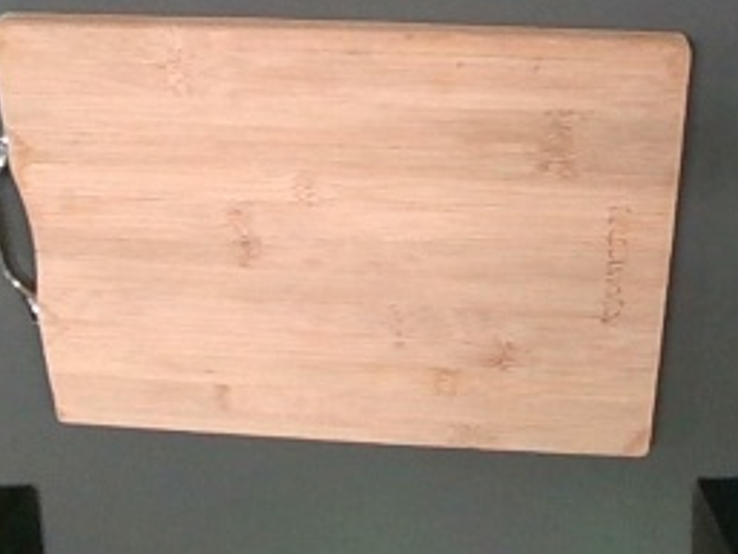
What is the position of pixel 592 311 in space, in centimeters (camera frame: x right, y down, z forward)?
(11.4, 1.7, 56.6)

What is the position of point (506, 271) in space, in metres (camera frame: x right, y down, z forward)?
(0.070, -0.004, 0.561)

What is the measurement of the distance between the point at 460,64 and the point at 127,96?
16.2cm

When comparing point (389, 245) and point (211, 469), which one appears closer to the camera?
point (389, 245)

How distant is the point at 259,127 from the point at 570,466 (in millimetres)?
261

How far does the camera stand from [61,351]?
0.629 m

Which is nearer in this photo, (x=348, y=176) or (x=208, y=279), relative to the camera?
(x=348, y=176)

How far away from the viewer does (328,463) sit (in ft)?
2.154

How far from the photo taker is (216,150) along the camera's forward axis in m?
0.548

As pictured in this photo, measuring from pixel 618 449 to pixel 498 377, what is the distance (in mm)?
80

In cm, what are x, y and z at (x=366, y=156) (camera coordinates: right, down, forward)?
(-0.1, -5.9, 53.8)

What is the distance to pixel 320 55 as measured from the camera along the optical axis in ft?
1.684

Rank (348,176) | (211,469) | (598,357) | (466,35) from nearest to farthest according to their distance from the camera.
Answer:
(466,35)
(348,176)
(598,357)
(211,469)

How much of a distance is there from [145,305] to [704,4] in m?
0.325

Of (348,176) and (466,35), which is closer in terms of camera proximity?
(466,35)

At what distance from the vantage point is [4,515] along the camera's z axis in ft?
0.484

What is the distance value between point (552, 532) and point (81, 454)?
27.7cm

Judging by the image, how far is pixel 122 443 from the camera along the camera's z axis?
0.670 meters

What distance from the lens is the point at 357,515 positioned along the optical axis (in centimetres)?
67.4

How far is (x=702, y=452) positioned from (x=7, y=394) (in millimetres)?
392

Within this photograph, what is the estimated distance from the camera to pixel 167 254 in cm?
58.4

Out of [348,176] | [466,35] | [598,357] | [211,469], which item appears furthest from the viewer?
[211,469]

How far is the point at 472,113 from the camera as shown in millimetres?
518
